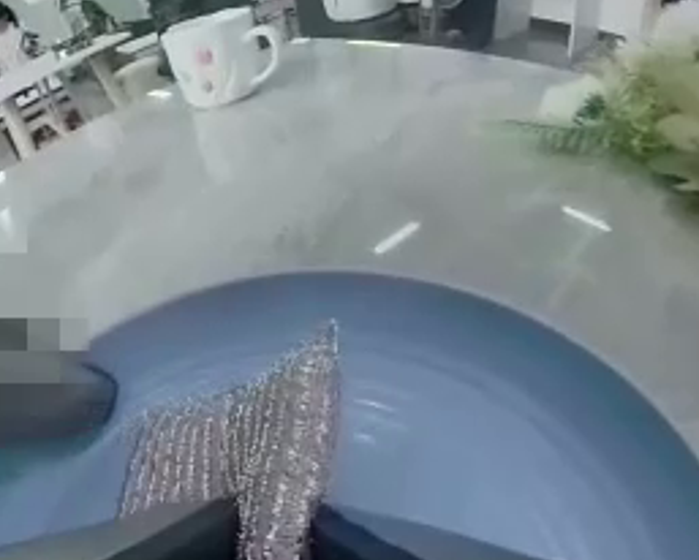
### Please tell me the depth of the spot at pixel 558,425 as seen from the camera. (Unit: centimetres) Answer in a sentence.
The range from the camera to the spot at pixel 558,425 is 12.7 centimetres.

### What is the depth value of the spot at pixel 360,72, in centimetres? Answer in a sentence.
The range from the camera to the spot at pixel 360,72 is 44.9 centimetres.

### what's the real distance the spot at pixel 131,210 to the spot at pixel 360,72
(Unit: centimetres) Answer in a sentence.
A string stretched from the spot at pixel 131,210 to the spot at pixel 360,72 would measure 30.4 centimetres.

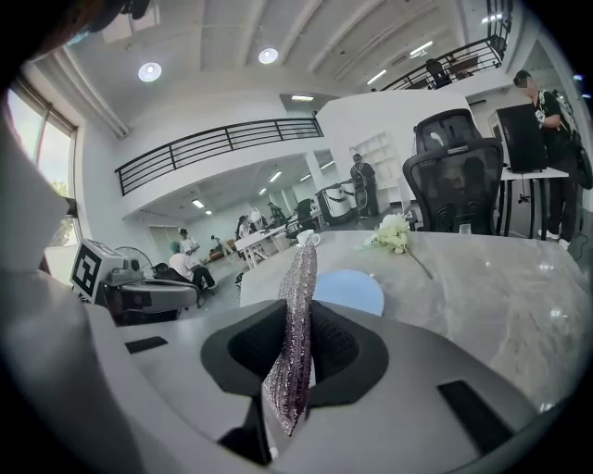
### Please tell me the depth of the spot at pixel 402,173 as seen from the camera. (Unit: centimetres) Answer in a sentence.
The range from the camera to the spot at pixel 402,173 is 275.3 centimetres.

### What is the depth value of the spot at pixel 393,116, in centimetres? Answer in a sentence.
The range from the camera to the spot at pixel 393,116 is 227.3 centimetres.

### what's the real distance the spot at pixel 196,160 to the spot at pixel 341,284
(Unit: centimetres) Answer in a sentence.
A string stretched from the spot at pixel 196,160 to the spot at pixel 341,284 would measure 394.9 centimetres.

